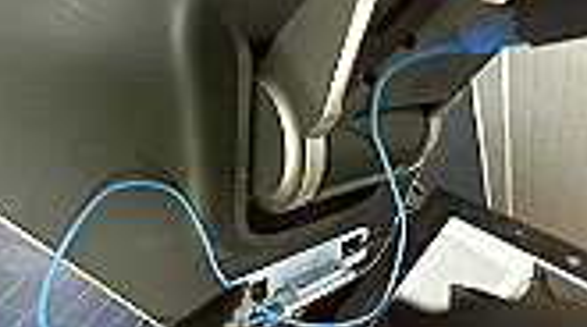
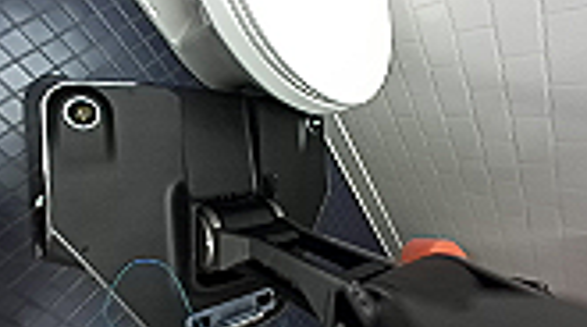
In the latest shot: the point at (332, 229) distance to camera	1422 mm.
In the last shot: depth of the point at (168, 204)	620 mm.
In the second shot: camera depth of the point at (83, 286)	800 mm.
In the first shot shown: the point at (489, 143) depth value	1420 mm.
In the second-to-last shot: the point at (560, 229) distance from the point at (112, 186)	2008 mm.
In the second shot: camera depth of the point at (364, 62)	704 mm.
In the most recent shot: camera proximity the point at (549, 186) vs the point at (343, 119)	The point at (549, 186).
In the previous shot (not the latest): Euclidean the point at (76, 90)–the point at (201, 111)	85 mm.
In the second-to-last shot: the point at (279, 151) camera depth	236 mm.
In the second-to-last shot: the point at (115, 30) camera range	219 mm.
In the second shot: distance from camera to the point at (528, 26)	649 mm.
